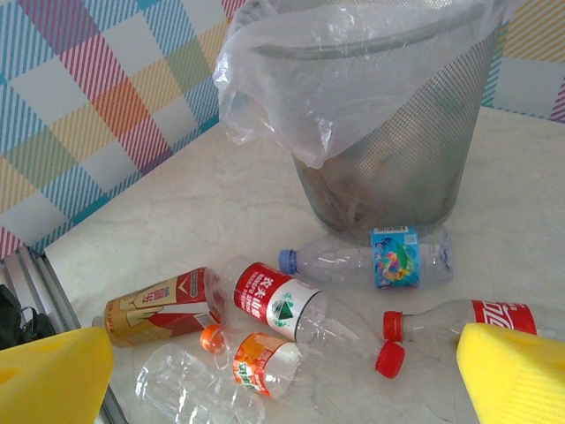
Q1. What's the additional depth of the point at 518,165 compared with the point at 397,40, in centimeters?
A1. 25.0 centimetres.

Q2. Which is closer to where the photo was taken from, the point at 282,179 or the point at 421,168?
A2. The point at 421,168.

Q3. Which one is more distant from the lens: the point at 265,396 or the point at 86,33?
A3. The point at 86,33.

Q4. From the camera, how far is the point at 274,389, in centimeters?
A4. 34.0 centimetres.

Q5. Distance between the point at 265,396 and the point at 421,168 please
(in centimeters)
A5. 29.2 centimetres.

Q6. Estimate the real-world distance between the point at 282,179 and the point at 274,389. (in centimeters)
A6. 34.9 centimetres.

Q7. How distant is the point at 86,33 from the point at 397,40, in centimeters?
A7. 58.7 centimetres.

